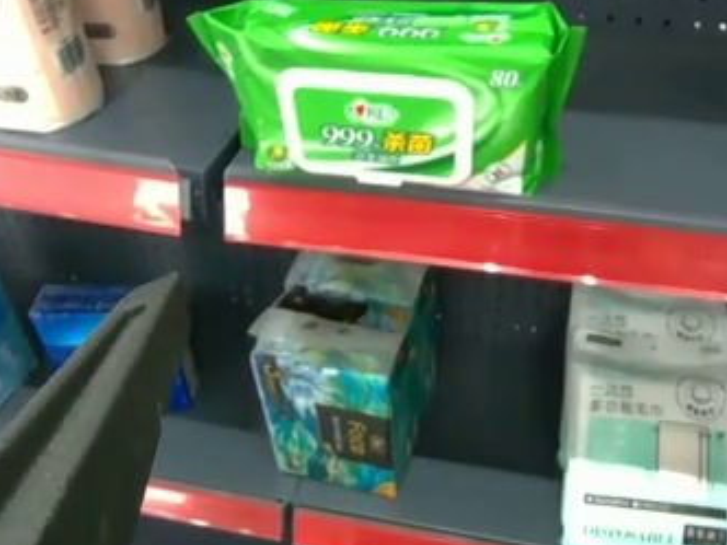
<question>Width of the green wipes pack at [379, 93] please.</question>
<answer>Around 0.105 meters, I'd say.</answer>
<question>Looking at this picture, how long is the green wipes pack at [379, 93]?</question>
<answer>Around 0.194 meters, longest side.</answer>
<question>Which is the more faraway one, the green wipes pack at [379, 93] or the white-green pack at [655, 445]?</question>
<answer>the white-green pack</answer>
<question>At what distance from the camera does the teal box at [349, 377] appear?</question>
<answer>Roughly 0.621 meters.</answer>
